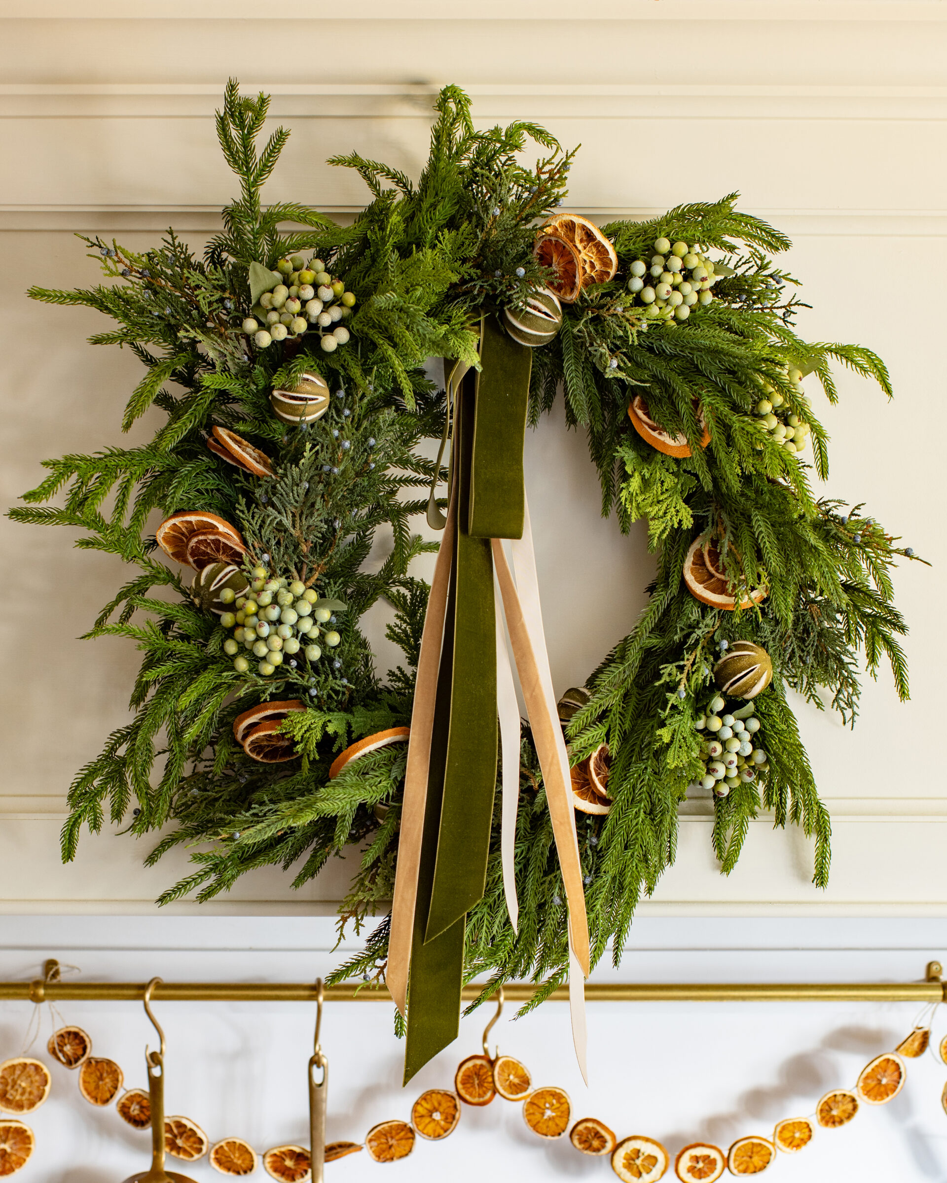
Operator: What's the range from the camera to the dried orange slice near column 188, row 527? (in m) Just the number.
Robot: 0.682
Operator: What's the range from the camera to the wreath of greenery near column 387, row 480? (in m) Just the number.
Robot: 0.743
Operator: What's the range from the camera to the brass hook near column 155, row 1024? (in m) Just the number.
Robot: 0.769
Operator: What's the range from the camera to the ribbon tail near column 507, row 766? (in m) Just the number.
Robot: 0.690
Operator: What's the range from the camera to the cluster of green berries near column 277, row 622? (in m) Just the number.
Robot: 0.672
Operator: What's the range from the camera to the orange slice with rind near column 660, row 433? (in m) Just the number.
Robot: 0.725
